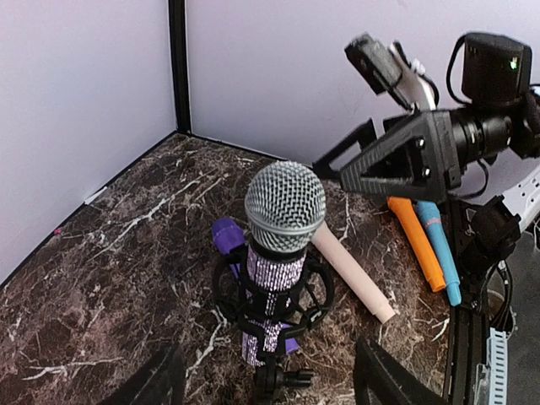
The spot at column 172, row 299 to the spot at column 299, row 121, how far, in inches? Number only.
19.1
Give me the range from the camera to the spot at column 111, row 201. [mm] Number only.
534
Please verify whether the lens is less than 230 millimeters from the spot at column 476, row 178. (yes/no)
No
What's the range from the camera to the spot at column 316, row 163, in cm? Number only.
29.0
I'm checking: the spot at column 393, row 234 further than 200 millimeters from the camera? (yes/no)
Yes
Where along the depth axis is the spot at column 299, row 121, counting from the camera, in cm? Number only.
66.8
